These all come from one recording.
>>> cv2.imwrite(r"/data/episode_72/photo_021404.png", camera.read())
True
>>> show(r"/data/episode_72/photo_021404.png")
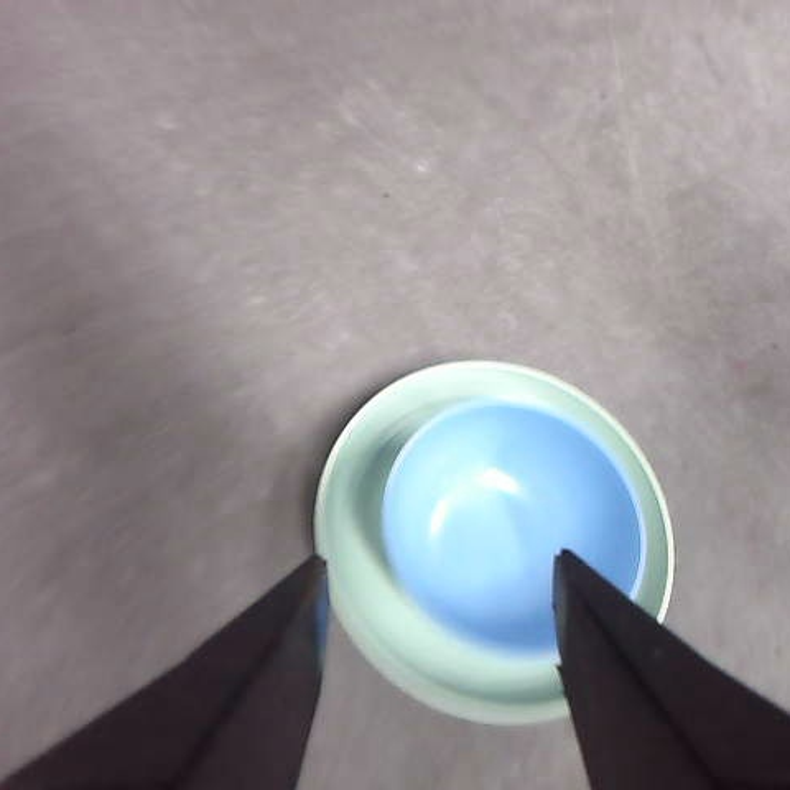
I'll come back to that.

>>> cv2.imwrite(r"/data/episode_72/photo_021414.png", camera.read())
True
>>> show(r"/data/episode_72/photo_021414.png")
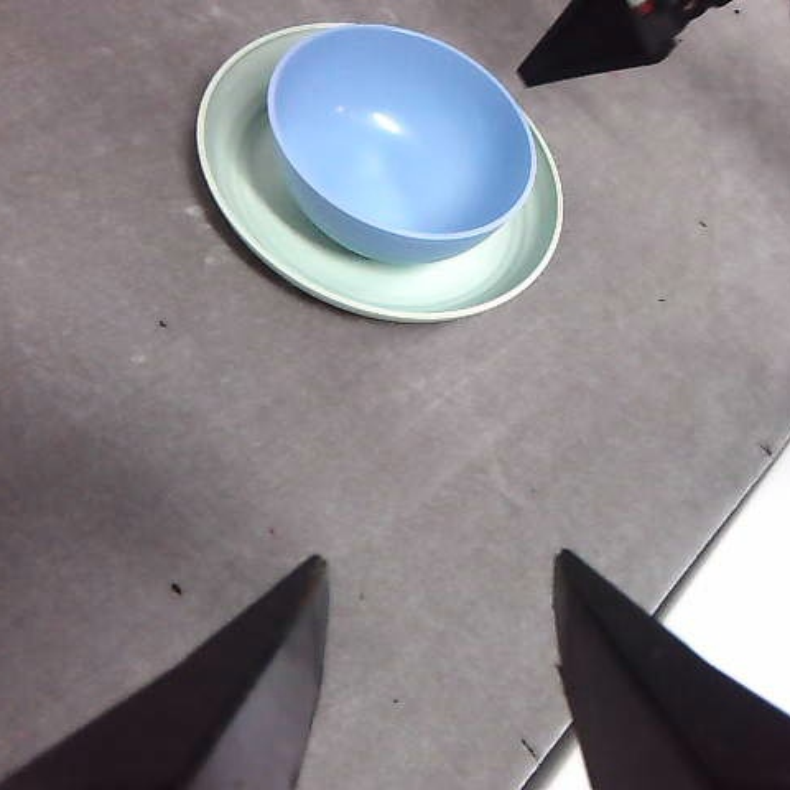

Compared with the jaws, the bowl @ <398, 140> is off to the left.
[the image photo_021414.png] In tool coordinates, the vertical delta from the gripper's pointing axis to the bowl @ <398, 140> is 0.06 m up.
